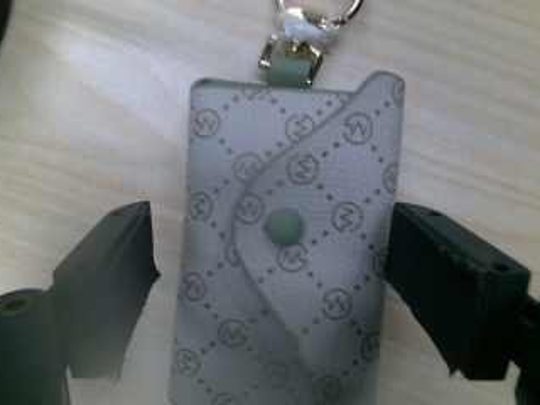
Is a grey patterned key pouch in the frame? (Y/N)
Y
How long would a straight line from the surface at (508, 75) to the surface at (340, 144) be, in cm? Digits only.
6.9
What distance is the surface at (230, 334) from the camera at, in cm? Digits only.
10.9
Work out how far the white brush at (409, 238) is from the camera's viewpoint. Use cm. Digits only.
not in frame
